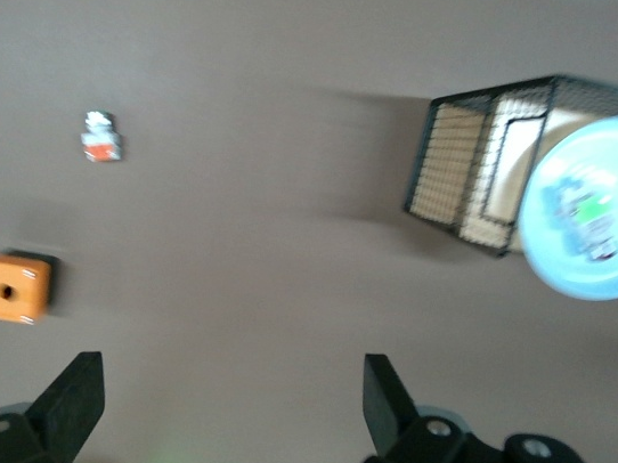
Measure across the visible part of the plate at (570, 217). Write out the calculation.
True size ≈ 16.6 cm
Edges: (570, 135), (570, 295)
Apparent size = 295 - 135 = 160 px
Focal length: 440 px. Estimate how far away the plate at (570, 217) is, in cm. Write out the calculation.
Depth = focal length · true size / apparent size = 440 · 16.6 / 160 = 45.7 cm
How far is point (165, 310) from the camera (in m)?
0.644
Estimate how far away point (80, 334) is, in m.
0.649
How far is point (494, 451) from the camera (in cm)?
10.4
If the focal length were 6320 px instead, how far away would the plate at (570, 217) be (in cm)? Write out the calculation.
Depth = focal length · true size / apparent size = 6320 · 16.6 / 160 = 655.7 cm
